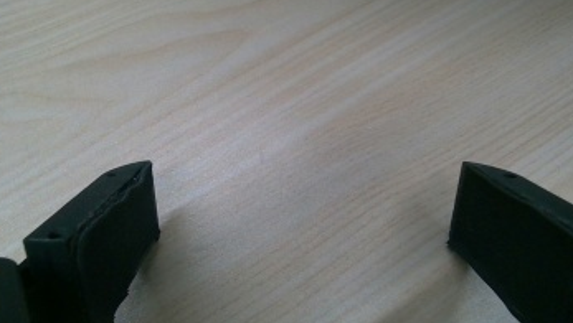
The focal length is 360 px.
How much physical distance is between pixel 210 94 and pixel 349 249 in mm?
69

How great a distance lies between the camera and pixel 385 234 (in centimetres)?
10.2

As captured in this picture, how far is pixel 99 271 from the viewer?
0.210 feet

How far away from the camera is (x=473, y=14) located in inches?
5.73

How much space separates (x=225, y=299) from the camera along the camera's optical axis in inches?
3.64

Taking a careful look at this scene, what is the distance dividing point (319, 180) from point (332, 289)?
0.032 m

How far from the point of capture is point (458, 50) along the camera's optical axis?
0.136 m

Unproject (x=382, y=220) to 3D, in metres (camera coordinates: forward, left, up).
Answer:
(0.104, -0.027, -0.017)

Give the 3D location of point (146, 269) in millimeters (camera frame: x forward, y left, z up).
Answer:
(96, 38, -29)

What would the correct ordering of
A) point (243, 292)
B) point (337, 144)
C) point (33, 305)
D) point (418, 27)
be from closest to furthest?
point (33, 305) < point (243, 292) < point (337, 144) < point (418, 27)

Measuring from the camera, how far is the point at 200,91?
0.407 feet

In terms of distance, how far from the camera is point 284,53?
0.436 ft

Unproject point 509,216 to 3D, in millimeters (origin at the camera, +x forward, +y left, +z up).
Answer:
(74, -45, -11)

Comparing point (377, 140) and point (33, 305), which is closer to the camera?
point (33, 305)

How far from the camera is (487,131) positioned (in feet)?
0.392

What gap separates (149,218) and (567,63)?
0.152m

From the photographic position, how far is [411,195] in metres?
0.108

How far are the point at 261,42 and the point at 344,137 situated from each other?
0.050m

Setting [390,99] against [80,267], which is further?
[390,99]

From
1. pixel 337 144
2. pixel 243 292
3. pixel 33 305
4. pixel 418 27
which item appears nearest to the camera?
pixel 33 305

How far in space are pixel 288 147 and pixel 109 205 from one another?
2.32 inches

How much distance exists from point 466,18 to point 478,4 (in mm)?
11
